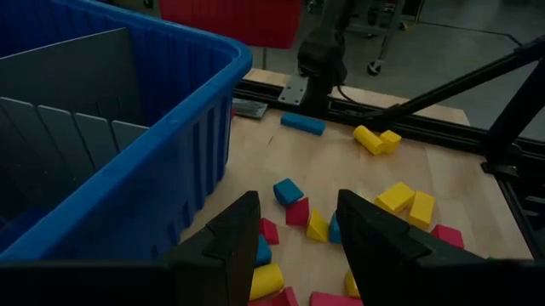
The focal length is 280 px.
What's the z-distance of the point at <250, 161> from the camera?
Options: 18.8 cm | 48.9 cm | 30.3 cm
48.9 cm
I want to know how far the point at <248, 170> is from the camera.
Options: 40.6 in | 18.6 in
18.6 in
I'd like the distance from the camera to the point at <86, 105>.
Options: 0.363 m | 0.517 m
0.363 m
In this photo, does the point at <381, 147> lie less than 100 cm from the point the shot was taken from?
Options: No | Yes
Yes
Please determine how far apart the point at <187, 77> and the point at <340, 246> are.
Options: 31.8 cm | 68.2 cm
31.8 cm
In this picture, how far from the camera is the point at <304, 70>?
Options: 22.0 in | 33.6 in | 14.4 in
22.0 in
